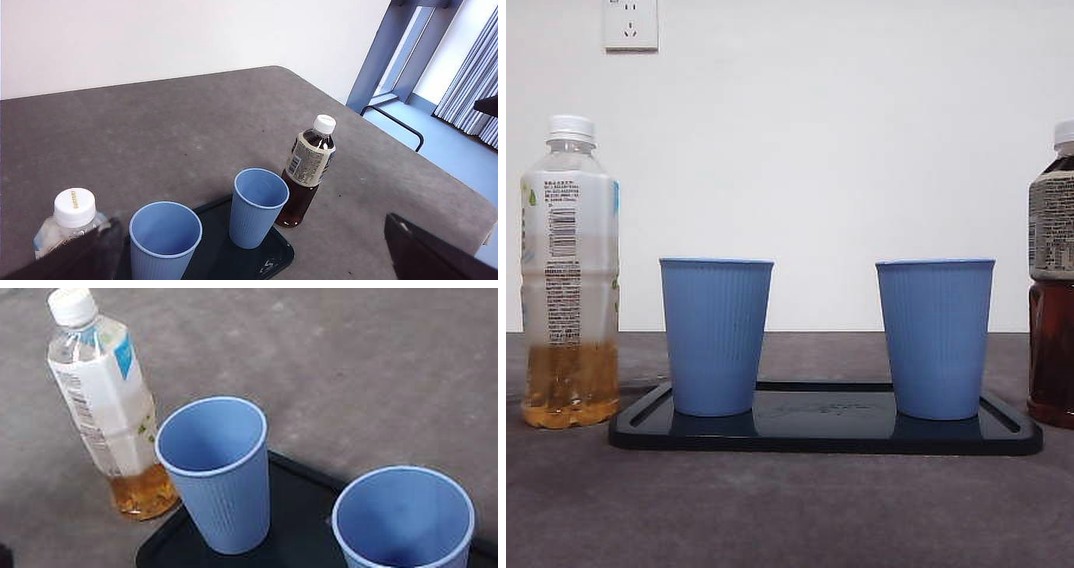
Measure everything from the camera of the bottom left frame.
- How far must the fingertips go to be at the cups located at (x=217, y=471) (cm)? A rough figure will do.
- roughly 34 cm
